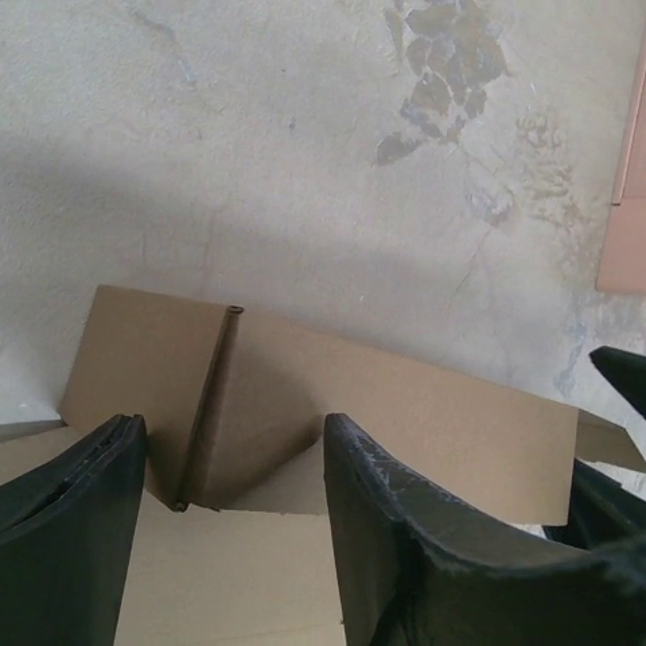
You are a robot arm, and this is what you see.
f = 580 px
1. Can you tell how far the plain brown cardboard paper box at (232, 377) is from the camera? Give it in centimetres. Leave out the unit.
13.3
